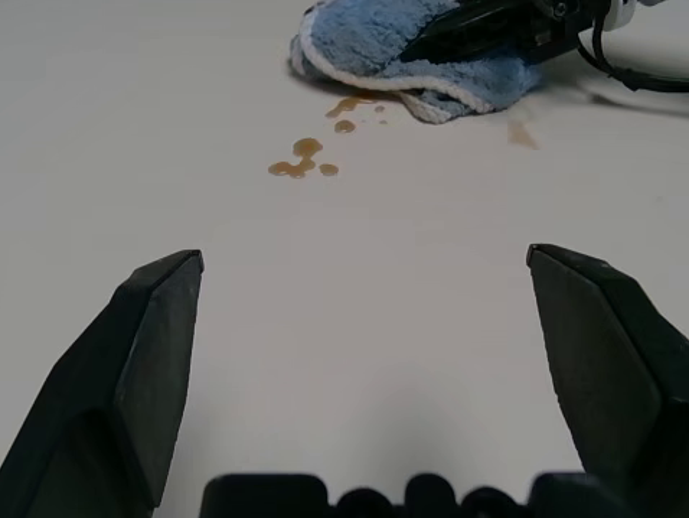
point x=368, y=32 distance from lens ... 0.346 meters
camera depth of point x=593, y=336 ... 0.098 meters
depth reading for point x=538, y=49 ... 0.359 meters
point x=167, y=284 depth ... 0.104 meters
